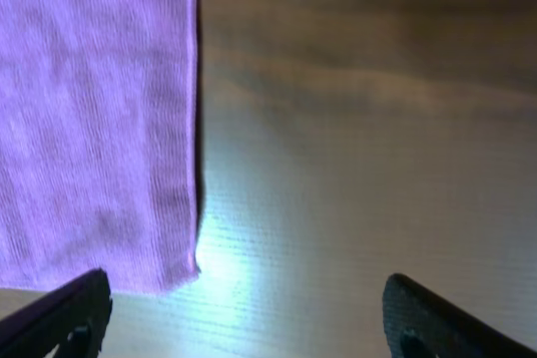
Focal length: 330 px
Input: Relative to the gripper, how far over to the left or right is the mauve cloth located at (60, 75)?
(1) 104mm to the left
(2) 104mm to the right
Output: 1
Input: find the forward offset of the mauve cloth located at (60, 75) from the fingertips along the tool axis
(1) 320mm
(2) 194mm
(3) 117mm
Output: 3
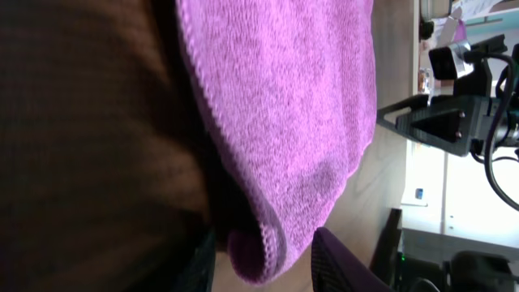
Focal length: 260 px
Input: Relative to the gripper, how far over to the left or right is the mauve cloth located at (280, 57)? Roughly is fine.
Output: 10mm to the right.
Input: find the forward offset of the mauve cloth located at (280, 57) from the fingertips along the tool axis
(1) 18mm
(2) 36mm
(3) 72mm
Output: 3
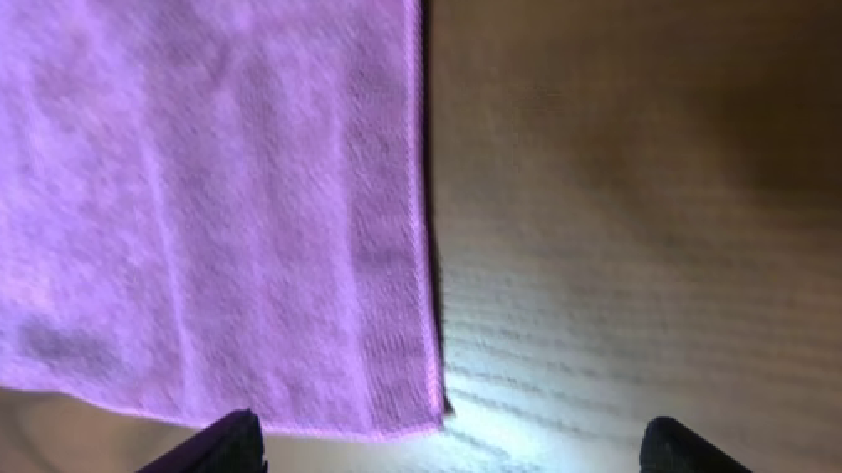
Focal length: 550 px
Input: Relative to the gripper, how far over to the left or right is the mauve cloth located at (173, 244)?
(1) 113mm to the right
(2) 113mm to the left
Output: 2
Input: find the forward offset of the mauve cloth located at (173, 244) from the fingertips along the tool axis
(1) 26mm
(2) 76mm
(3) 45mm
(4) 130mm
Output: 4
